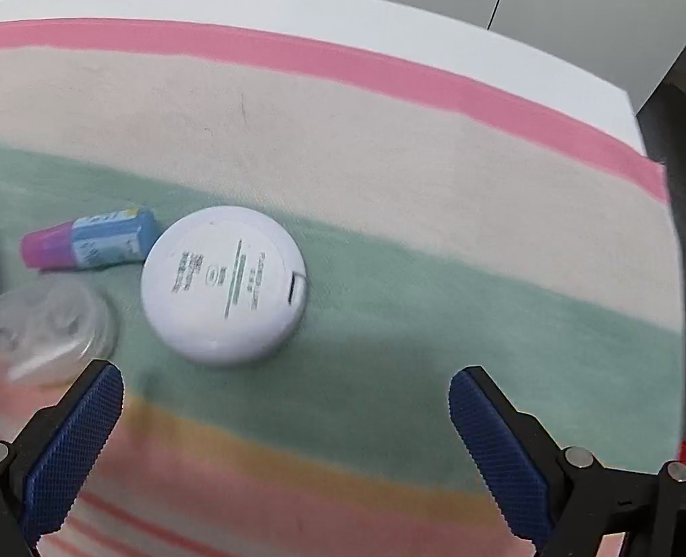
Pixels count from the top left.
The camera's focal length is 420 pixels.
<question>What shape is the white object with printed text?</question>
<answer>Round, like a disc</answer>
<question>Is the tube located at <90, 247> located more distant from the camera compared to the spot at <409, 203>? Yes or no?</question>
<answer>no</answer>
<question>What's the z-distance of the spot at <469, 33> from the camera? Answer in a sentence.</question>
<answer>The spot at <469, 33> sits 222 mm from the camera.</answer>
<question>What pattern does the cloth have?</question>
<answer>The cloth has wide stripes in pink, cream, green, yellow and other colours.</answer>
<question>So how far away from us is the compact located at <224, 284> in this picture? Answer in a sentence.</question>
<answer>The range from the camera to the compact located at <224, 284> is 130 mm.</answer>
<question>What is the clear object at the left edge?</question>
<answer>A small transparent plastic container</answer>
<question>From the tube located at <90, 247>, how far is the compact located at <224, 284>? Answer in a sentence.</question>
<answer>The tube located at <90, 247> and the compact located at <224, 284> sit about 53 mm from each other.</answer>
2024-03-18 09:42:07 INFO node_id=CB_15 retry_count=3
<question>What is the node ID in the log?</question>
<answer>CB_15</answer>
